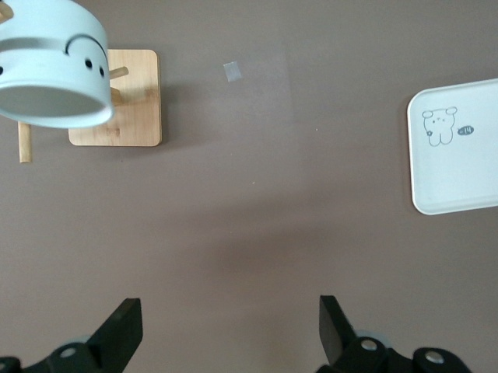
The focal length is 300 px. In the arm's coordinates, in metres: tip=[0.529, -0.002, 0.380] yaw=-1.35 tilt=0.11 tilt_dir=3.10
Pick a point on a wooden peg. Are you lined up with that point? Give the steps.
Wooden peg: at (25, 128)
Where the gripper would land: (251, 183)
Gap right in the picture ≈ -0.216 m
Gap up in the picture ≈ 0.099 m
Picture right, in the arm's axes = (cos(yaw), sin(yaw)) = (cos(-1.35), sin(-1.35)) = (0.219, -0.976)
Picture up, in the arm's axes = (-sin(yaw), cos(yaw)) = (0.976, 0.219)
Move = gap right * picture right + gap up * picture up = -0.216 * (0.219, -0.976) + 0.099 * (0.976, 0.219) = (0.049, 0.232) m
Target = tip + move = (0.529, -0.002) + (0.049, 0.232) = (0.578, 0.230) m
Length of the move = sqrt(0.049^2 + 0.232^2) = 0.237 m
Lined up (within 0.02 m)? 0.237 >= 0.02, so no
